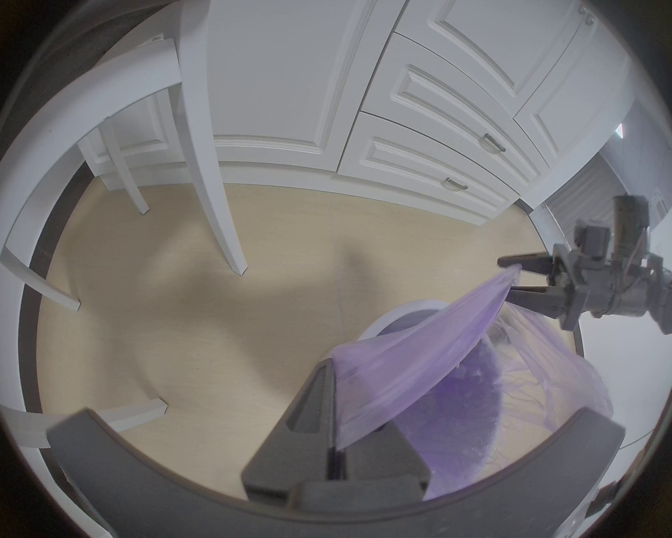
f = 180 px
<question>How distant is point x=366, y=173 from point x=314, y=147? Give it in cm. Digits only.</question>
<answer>16.3</answer>
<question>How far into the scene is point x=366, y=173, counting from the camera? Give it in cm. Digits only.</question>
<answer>47.3</answer>
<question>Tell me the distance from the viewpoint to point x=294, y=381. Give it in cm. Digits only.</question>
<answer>30.7</answer>
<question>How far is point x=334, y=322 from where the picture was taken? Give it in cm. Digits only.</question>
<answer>38.0</answer>
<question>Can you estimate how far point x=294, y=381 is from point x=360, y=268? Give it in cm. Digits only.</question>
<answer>29.8</answer>
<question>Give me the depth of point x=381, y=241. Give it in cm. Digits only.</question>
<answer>51.7</answer>
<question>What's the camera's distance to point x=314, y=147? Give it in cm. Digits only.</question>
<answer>39.3</answer>
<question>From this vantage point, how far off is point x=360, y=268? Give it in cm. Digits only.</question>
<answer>45.7</answer>
